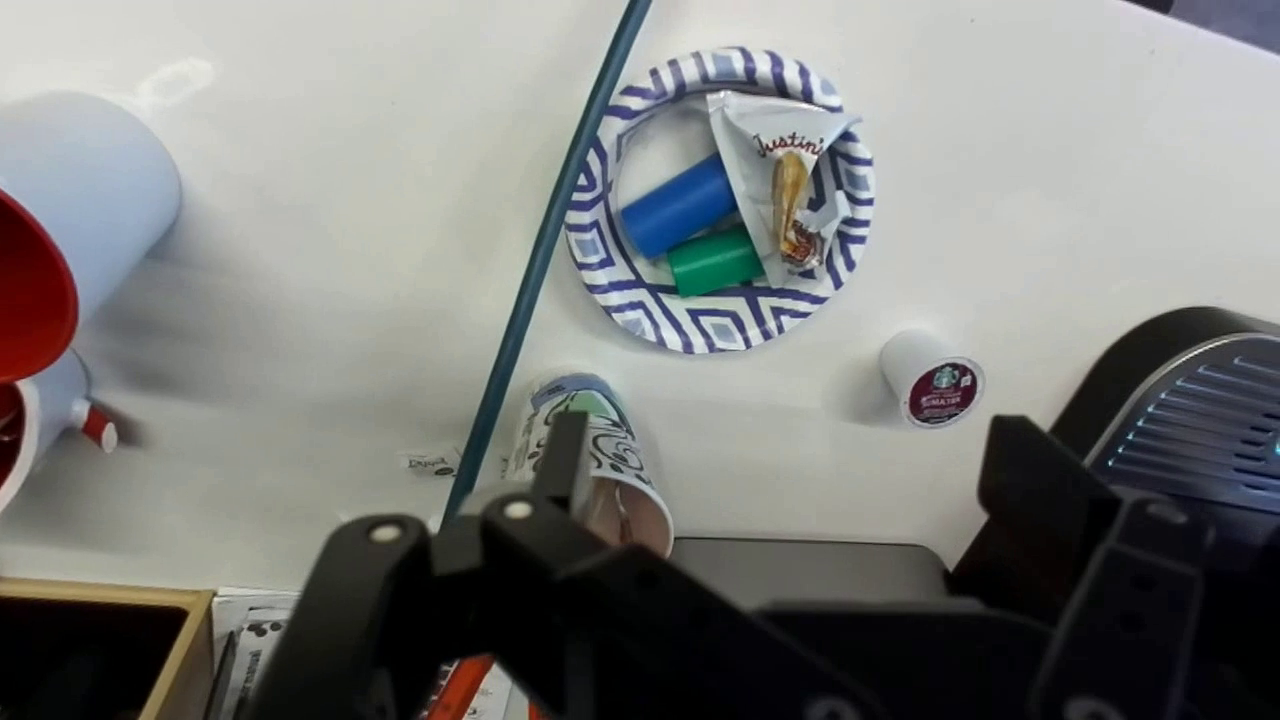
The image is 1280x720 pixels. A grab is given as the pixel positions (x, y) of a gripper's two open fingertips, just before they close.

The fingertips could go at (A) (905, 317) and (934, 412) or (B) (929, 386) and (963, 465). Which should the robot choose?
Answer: A

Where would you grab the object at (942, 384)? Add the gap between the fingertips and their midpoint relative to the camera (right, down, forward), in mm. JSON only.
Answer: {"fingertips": [[872, 403], [971, 330]], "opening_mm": 70, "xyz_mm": [163, 3, 436]}

